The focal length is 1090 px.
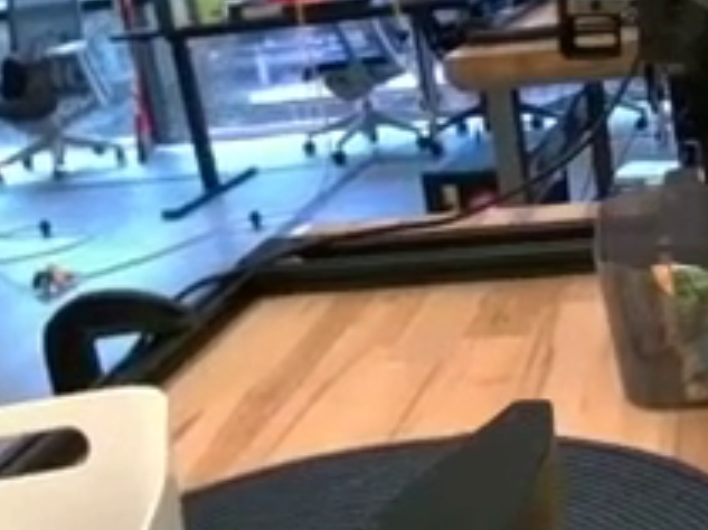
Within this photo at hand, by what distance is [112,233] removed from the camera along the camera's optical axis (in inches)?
169.78

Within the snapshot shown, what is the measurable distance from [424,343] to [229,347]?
5.53 inches

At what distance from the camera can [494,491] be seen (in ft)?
0.27

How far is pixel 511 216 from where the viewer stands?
90.5cm

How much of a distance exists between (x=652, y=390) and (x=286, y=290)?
378mm

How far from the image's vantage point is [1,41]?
5.13 m

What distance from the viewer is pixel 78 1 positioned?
499.8 centimetres

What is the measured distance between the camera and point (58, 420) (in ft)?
1.57

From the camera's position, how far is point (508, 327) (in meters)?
0.70

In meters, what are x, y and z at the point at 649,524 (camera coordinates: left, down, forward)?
(-0.123, 0.109, 0.440)

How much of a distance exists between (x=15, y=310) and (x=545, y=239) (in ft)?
11.16

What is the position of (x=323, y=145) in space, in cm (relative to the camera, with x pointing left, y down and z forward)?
(10.7, -51.2, 480.1)

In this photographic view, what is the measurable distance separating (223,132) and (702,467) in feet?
14.99

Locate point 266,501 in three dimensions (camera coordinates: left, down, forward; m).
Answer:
(0.038, 0.112, 0.532)

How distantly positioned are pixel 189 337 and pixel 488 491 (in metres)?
0.69

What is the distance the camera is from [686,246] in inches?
23.94

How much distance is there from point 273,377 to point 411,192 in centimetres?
307.3

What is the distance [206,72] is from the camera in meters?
4.90
